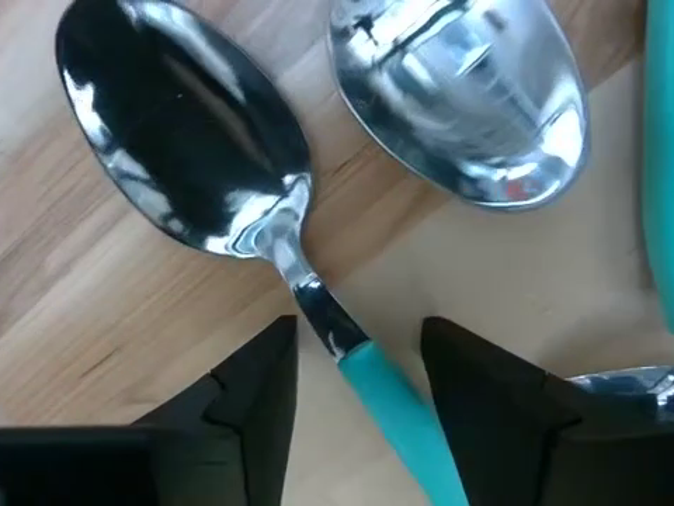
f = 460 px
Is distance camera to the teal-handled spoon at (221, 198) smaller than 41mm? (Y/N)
N
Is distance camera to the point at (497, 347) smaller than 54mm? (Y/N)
N
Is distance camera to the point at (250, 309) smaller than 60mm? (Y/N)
N
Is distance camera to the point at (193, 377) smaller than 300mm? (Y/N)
Y
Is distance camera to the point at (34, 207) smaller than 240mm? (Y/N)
Y
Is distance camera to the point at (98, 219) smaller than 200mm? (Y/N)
Y
